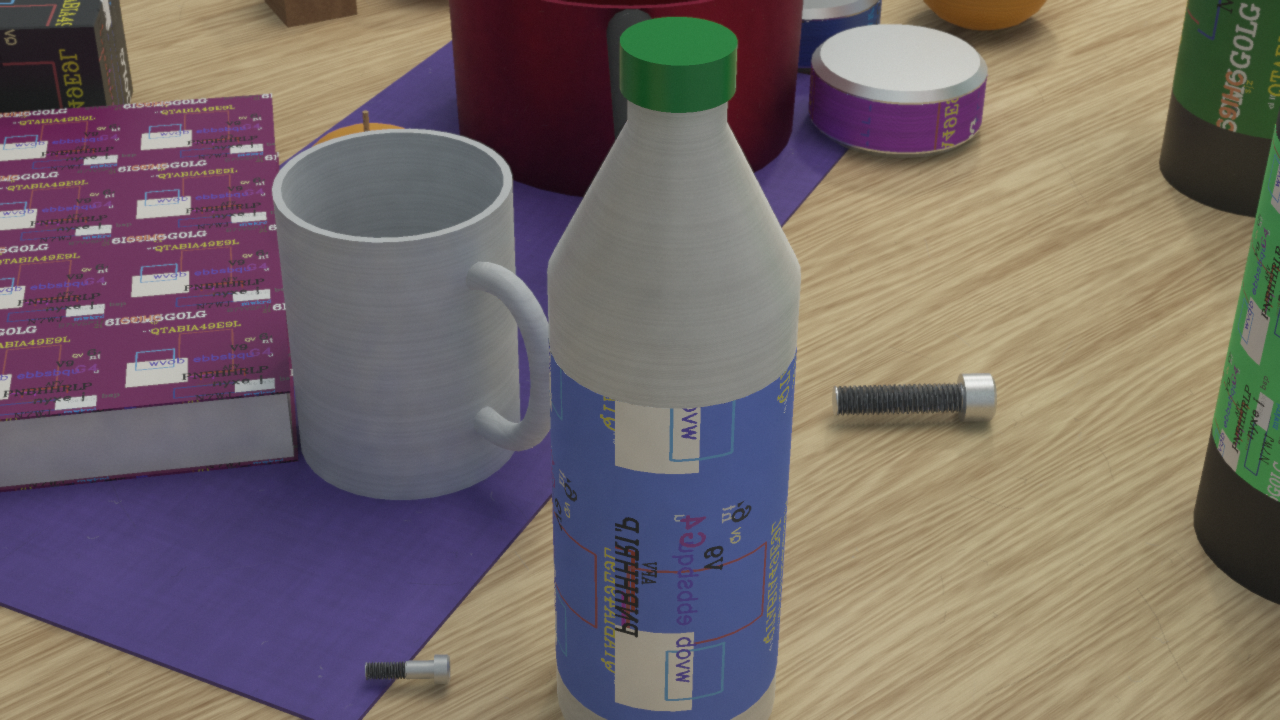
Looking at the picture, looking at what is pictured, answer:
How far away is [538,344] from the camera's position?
2.086 feet

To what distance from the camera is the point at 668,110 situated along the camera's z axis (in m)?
0.480

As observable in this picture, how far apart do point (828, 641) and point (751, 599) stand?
3.23 inches

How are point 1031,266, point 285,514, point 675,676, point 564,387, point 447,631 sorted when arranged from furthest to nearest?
point 1031,266
point 285,514
point 447,631
point 675,676
point 564,387

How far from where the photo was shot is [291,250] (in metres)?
0.647

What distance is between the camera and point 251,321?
2.382ft

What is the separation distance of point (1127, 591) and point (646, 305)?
24.5cm

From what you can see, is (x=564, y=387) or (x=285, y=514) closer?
(x=564, y=387)

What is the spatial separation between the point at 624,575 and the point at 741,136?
377mm

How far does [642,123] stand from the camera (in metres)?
0.488

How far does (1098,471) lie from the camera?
706mm

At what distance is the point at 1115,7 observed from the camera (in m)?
1.067

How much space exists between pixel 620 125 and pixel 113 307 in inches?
8.48

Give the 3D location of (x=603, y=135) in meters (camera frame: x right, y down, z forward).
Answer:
(-0.016, -0.101, 0.855)

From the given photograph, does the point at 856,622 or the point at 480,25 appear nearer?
the point at 856,622

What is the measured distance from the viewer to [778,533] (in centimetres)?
55.5

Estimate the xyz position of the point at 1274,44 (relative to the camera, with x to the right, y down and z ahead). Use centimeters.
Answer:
(27.4, -13.6, 82.3)
